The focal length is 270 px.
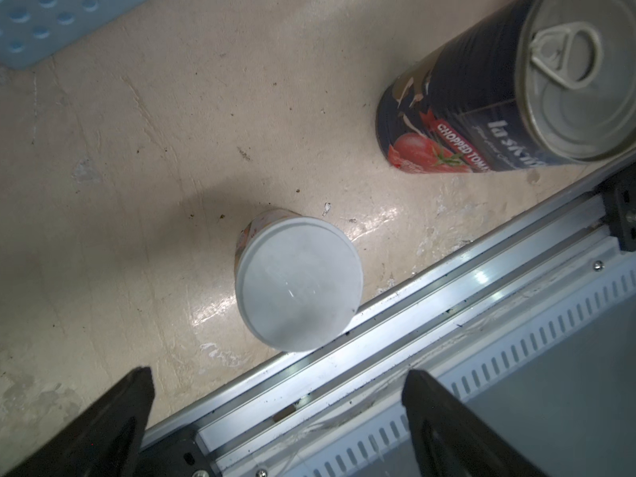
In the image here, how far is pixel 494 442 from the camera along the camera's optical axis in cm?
7.0

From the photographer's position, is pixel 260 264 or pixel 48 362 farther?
pixel 48 362

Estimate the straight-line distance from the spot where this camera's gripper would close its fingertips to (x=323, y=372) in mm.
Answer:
143

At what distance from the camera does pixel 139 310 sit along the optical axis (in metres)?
0.175

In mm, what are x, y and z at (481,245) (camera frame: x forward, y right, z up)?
(253, 139, -6)

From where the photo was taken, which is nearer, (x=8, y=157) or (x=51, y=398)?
(x=8, y=157)

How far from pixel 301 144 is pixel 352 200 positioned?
56mm

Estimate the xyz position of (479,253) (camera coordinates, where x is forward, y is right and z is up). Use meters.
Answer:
(0.253, 0.137, -0.011)

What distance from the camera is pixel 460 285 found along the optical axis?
25.3 cm

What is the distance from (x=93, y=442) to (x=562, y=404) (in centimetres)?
40.2

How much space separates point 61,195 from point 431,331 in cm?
29.8

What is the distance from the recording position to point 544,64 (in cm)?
10.9

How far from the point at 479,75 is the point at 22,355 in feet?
0.995

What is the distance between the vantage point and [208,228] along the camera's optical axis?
181 mm

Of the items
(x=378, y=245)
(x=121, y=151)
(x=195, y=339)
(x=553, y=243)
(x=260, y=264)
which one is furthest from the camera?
(x=553, y=243)

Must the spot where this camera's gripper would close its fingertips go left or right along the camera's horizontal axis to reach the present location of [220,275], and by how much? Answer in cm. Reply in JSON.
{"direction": "left", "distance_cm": 6.0}

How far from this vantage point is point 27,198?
0.144 metres

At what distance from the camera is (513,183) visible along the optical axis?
25.3 centimetres

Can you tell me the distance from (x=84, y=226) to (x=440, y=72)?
0.744 feet

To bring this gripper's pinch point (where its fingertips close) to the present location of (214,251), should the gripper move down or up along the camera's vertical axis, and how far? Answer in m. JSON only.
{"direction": "up", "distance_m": 0.040}

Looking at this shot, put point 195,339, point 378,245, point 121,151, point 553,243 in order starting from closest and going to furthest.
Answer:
point 121,151 < point 195,339 < point 378,245 < point 553,243

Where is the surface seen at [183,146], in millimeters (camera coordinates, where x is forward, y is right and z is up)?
(168, -91, 58)

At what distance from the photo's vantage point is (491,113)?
124mm

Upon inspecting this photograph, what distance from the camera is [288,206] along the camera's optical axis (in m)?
0.196

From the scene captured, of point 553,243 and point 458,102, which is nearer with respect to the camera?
point 458,102

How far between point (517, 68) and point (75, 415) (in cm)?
31.3

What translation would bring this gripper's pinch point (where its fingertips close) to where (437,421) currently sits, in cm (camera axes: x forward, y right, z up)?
(-1.0, 4.7, -0.2)
